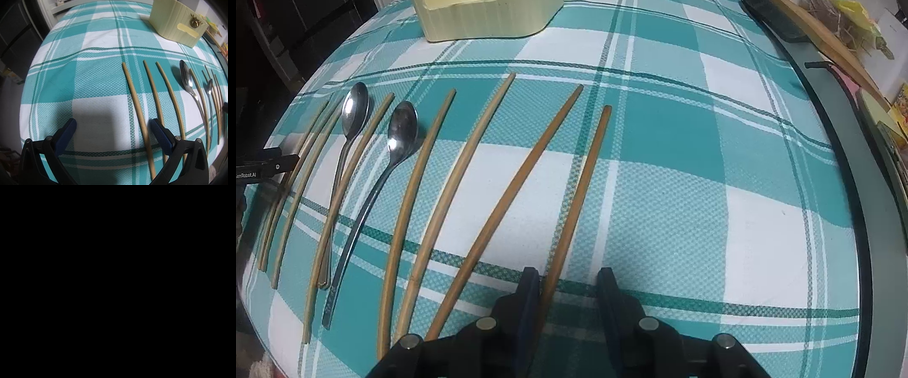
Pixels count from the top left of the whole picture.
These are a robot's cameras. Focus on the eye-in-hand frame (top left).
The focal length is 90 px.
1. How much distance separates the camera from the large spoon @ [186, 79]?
4.5 in, roughly.
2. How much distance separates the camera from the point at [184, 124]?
4.1 in, roughly.
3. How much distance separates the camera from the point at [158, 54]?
5.9 in, roughly.
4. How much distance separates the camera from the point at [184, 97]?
4.7 in, roughly.
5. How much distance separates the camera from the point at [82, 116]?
4.4 in, roughly.
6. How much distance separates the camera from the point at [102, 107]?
4.5 in, roughly.
